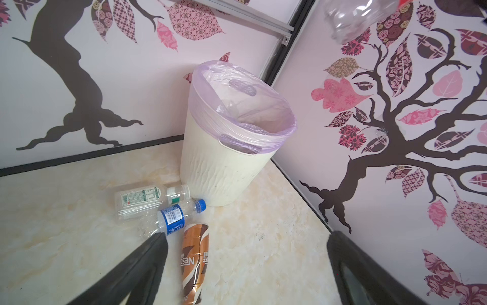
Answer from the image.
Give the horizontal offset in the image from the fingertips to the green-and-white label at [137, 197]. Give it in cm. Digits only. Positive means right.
-24.3
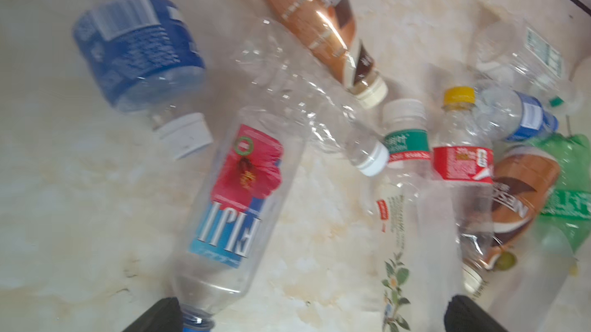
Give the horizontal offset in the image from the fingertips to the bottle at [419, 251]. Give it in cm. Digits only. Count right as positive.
9.0
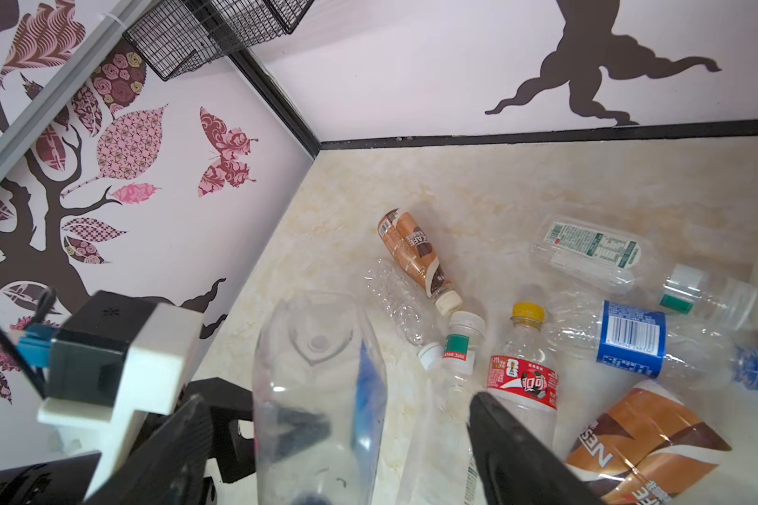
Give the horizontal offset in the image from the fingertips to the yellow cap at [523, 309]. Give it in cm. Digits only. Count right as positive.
20.6
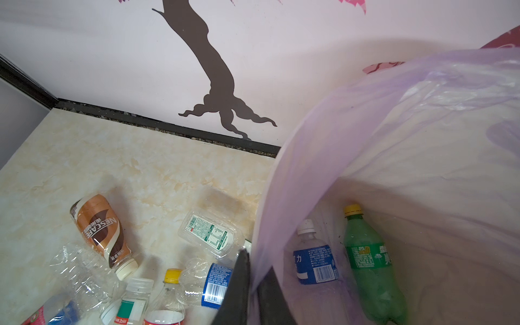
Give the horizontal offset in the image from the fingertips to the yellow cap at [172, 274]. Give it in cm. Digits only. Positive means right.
-13.3
